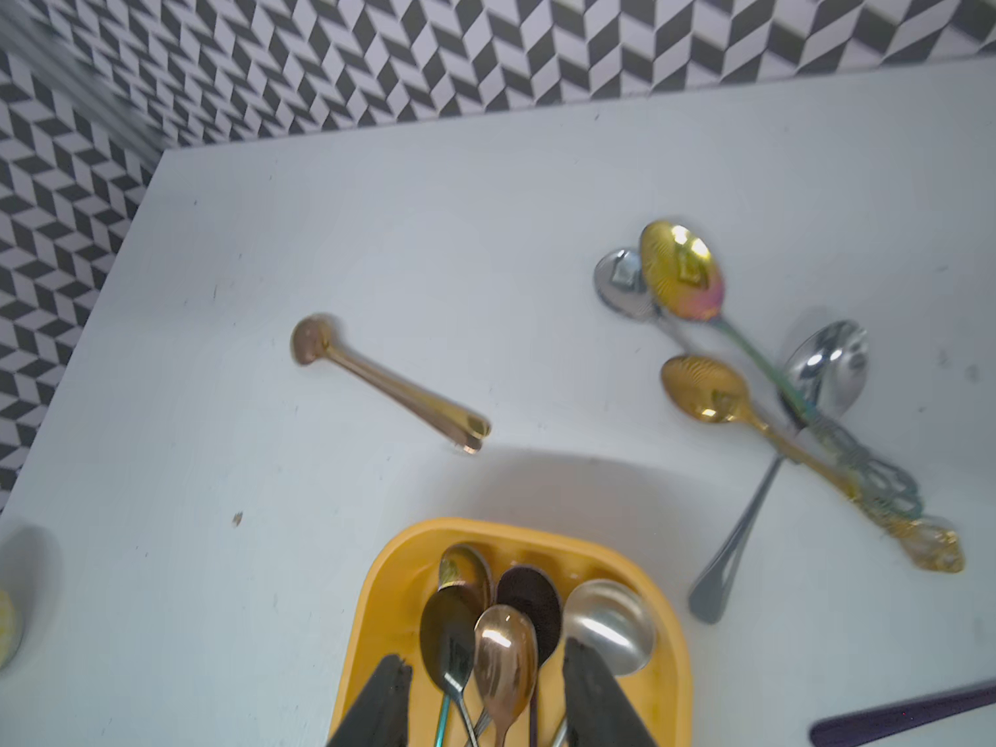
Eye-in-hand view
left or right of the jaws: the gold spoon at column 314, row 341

left

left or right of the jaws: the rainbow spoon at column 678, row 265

right

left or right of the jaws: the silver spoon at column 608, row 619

right

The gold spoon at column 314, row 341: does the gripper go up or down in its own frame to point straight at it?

down

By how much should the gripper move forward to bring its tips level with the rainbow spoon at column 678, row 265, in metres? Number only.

0.231

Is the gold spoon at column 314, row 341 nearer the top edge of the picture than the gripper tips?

yes

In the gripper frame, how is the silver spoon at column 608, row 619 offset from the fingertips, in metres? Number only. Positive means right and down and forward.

0.074, 0.097, 0.092

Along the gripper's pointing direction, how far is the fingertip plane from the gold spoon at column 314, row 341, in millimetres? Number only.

291

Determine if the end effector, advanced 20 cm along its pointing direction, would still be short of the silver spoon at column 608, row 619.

no

